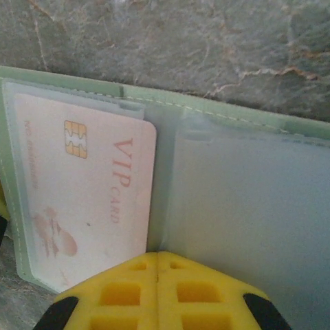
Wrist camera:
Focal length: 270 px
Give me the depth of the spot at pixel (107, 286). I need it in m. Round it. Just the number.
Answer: 0.07
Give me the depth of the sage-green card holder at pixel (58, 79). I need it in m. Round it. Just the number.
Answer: 0.09
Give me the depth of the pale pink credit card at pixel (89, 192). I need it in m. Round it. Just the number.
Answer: 0.10
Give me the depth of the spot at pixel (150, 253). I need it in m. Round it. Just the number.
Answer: 0.09
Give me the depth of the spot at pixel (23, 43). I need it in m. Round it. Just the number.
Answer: 0.09
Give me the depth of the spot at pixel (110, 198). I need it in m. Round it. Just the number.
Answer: 0.09
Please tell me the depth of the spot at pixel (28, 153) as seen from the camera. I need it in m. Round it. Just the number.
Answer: 0.11
